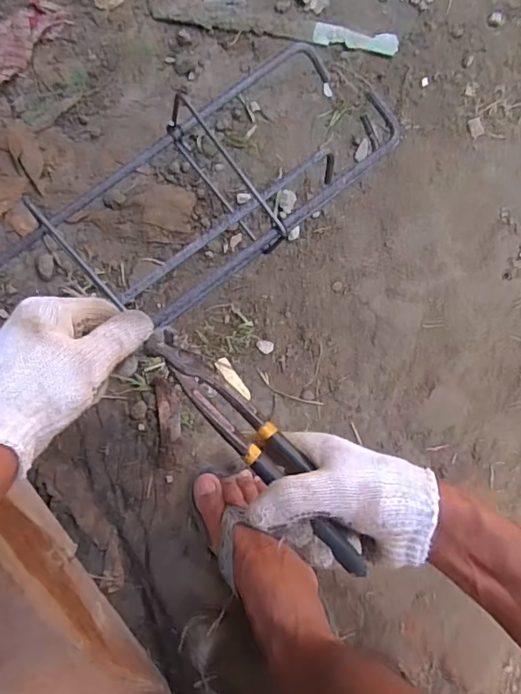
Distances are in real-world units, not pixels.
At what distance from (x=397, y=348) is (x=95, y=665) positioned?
1.493 ft

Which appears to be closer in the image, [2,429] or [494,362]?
[2,429]

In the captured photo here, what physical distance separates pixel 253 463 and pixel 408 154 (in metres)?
0.48

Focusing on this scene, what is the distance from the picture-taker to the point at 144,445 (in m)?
0.58

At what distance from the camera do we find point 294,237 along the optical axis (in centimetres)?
62.1

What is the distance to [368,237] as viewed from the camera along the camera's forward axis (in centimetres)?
63.6

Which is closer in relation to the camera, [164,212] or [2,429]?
[2,429]

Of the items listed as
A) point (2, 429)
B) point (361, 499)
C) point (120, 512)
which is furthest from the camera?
point (120, 512)

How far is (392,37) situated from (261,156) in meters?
0.23

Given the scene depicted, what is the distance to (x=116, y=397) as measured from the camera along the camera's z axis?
0.58 metres

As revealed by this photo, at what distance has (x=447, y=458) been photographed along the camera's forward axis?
24.48 inches

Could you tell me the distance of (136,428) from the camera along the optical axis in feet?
1.90

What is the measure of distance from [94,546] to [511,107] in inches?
29.40

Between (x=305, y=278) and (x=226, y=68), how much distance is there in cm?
27.7

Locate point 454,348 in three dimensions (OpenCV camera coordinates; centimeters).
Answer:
(24.0, 0.2, 63.3)

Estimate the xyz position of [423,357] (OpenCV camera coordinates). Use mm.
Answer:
(200, 12, 626)

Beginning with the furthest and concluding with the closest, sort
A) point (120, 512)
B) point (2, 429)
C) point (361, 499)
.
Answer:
point (120, 512)
point (361, 499)
point (2, 429)

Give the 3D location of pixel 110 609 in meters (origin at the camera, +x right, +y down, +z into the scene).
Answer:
(-0.160, 0.280, 0.545)

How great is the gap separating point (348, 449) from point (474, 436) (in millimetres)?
331

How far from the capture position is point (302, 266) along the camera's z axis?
2.036 ft

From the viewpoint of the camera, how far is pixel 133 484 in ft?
1.88

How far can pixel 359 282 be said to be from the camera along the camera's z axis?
62.7 cm
